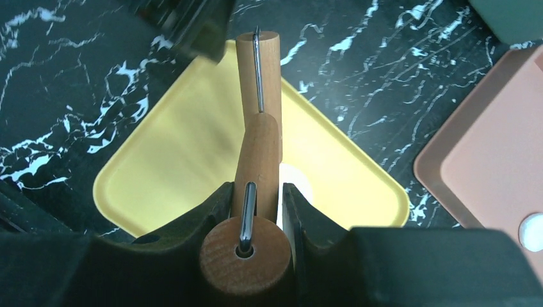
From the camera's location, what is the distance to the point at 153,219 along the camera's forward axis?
288 mm

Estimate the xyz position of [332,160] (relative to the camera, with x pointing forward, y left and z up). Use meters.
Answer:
(0.326, -0.071, -0.005)

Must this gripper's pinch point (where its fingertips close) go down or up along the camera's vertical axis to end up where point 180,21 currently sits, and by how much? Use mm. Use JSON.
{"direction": "up", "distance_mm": 98}

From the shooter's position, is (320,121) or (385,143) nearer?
(320,121)

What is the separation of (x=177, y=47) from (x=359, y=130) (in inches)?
9.23

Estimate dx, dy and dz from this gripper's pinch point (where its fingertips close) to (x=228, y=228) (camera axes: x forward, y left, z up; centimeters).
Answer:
(-6.1, 0.6, -0.5)

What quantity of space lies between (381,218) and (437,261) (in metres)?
0.342

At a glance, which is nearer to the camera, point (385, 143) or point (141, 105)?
point (141, 105)

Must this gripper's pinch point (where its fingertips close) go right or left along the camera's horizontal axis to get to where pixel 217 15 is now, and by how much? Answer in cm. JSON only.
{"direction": "left", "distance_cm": 3.1}

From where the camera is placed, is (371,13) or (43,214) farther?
(371,13)

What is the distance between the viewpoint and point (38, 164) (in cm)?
26.5

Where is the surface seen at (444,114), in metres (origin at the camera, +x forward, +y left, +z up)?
(0.357, -0.223, 0.055)

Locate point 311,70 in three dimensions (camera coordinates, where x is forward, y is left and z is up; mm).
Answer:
(315, -45, 98)

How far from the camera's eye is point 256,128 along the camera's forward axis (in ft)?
0.573

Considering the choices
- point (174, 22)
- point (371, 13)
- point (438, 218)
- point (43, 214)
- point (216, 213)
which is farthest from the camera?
point (438, 218)

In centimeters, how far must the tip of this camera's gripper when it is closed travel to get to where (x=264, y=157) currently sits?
1.8

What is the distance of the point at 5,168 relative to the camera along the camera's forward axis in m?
0.259

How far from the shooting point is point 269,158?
0.496 ft

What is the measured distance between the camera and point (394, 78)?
13.29 inches

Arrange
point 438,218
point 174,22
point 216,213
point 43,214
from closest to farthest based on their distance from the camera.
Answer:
point 216,213
point 174,22
point 43,214
point 438,218

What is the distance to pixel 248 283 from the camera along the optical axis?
0.074 m

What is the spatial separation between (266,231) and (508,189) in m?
0.430

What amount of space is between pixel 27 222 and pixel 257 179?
27.2 centimetres

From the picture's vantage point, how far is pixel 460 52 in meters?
0.355

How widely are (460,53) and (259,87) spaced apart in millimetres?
313

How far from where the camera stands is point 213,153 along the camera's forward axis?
0.296 meters

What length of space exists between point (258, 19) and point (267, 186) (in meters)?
0.231
